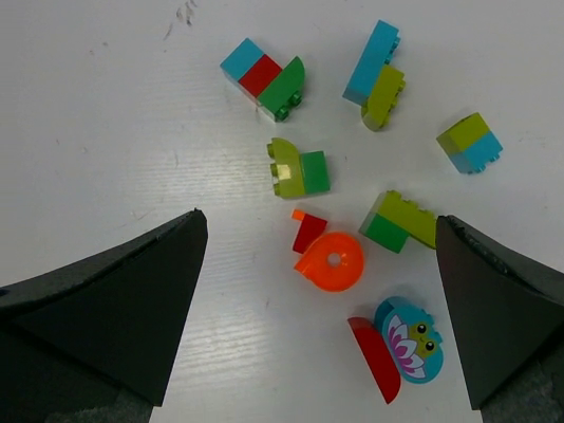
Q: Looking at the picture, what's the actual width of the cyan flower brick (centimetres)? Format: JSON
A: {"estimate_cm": 4}
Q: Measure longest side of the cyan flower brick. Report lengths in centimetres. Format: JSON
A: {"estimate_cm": 7}
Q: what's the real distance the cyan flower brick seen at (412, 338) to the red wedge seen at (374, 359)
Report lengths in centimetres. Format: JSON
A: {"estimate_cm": 3}
